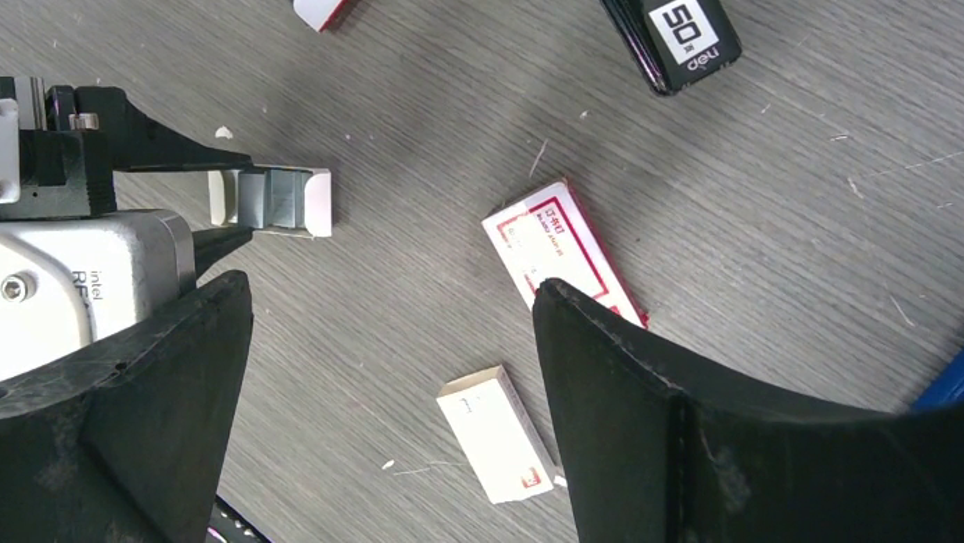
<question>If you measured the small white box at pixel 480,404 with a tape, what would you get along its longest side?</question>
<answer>2.2 inches.</answer>
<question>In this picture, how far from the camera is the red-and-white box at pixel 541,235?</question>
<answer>9.2 inches.</answer>
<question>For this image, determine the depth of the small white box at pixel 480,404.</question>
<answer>10.1 inches.</answer>
